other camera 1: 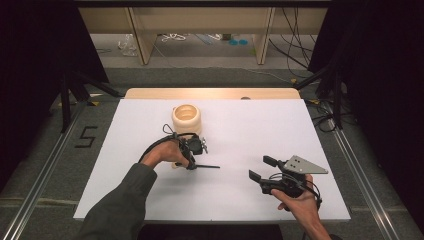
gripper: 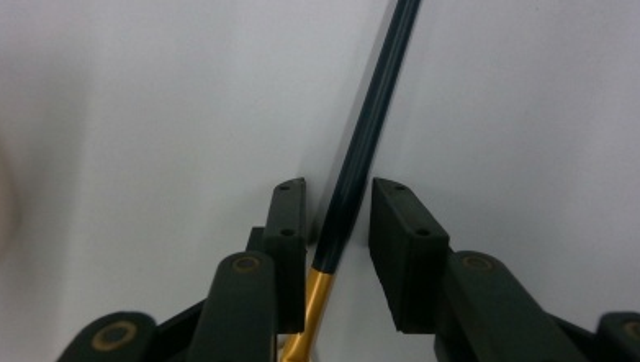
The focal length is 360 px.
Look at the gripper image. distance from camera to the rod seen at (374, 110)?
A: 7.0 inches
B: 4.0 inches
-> B
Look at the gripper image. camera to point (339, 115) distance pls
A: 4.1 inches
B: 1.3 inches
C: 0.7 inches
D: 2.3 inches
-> A
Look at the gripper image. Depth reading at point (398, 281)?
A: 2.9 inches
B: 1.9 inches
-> A
